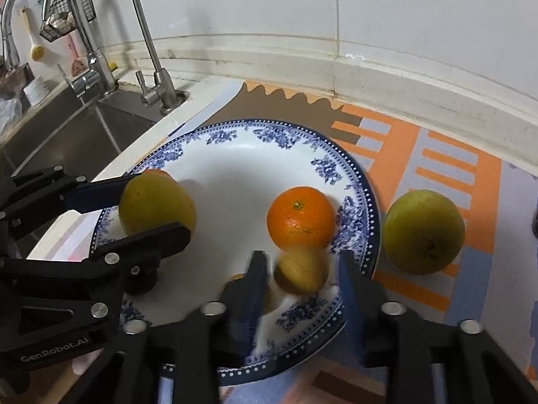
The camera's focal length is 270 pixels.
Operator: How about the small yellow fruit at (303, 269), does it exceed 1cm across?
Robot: yes
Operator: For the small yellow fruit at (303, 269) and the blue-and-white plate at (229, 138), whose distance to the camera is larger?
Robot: the blue-and-white plate
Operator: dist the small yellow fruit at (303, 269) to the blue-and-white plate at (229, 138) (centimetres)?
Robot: about 16.7cm
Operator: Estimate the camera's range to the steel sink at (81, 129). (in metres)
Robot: about 0.362m
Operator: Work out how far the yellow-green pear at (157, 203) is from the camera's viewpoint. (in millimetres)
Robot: about 129mm
